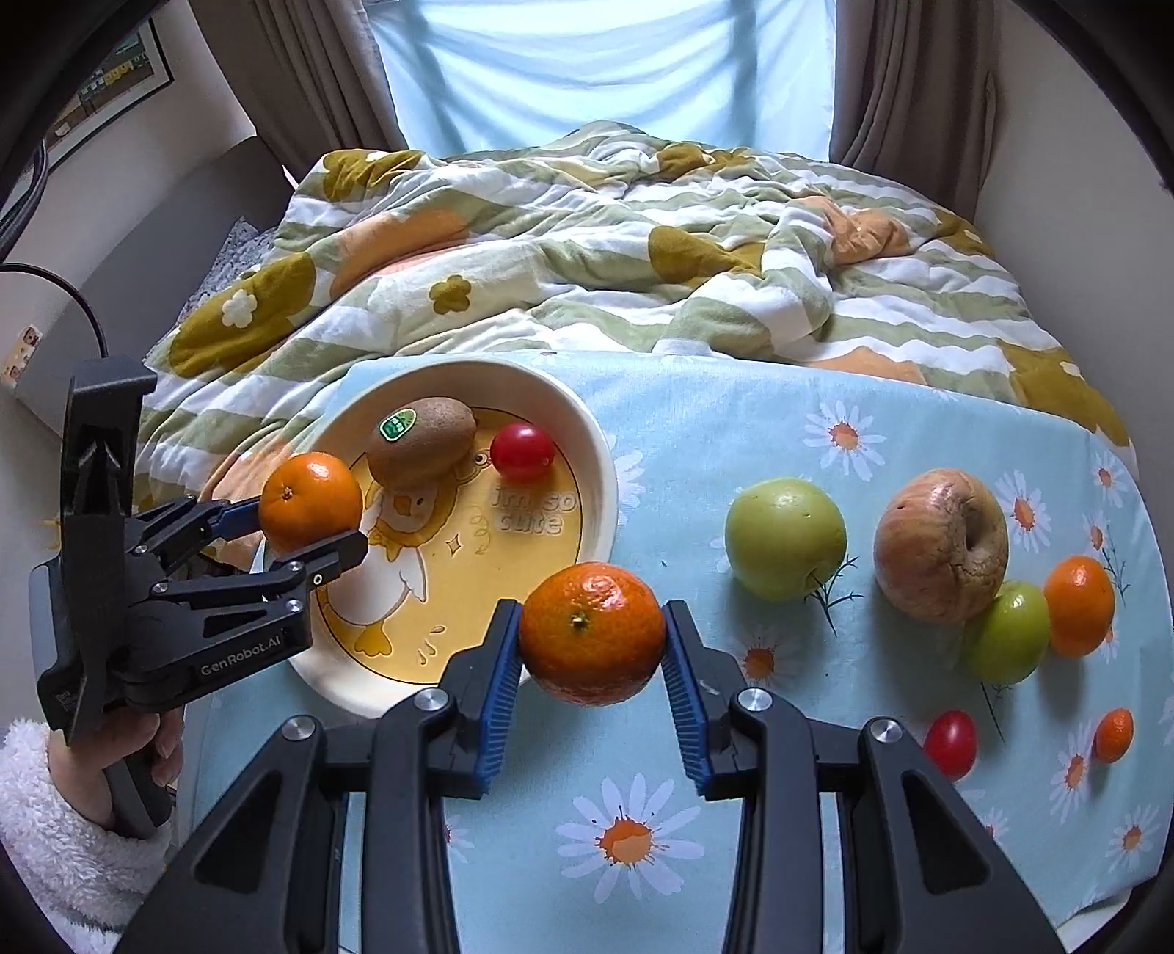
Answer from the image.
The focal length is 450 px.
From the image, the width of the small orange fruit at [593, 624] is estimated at 3.4 centimeters.
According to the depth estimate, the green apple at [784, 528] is 16.6 centimeters from the camera.
